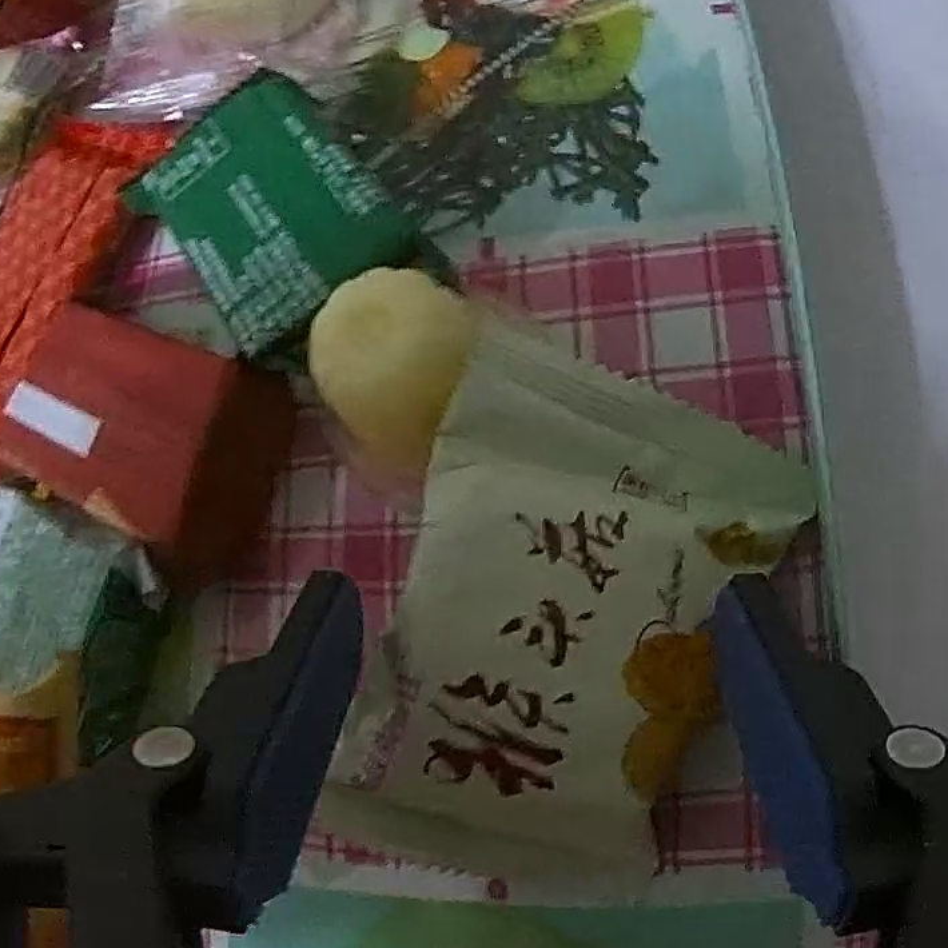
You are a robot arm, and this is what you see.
When a scanner sweeps this picture from top to bottom, does it reach the round pale pastry later than the pale green packet at (568,634)?

No

To move the view from the round pale pastry over to the pale green packet at (568,634), should the camera pan left or right?

Right

If this photo were rotated 180 degrees, would the pale green packet at (568,634) end up to the left or right of the round pale pastry?

Left

